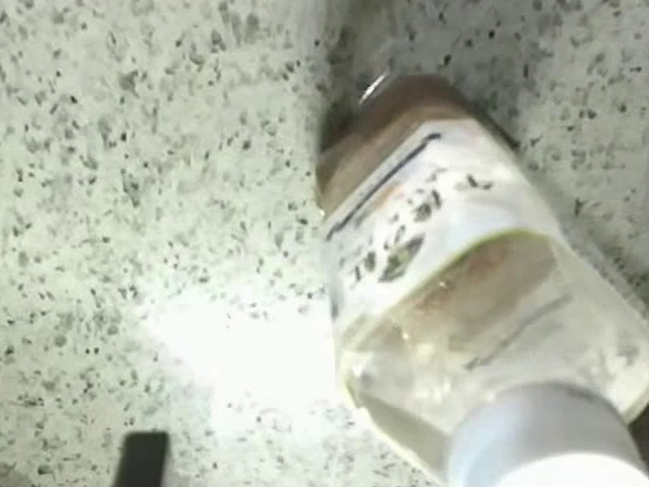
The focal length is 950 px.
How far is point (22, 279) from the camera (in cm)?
36.7
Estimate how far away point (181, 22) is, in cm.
32.3
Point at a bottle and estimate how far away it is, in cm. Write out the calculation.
Position in the image: (496, 339)
Opposite edges: (380, 433), (587, 262)
Apparent span = √((587 − 380)² + (433 − 262)²) = 268 px
True span ≈ 6.2 cm
Distance from the camera = focal length × true span / apparent span = 950 × 6.2 / 268 = 22.0 cm
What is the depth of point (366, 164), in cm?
28.6
